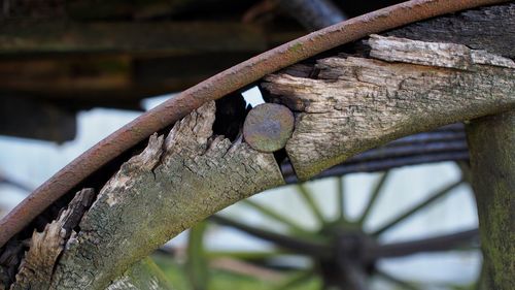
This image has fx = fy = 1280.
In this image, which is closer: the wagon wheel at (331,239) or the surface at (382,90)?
The surface at (382,90)

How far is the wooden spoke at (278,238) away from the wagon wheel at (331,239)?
21.7 centimetres

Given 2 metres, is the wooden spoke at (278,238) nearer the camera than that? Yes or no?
No

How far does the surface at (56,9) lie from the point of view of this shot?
258.7 centimetres

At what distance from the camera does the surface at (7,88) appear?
315.8 centimetres

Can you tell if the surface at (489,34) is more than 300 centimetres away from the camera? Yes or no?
No

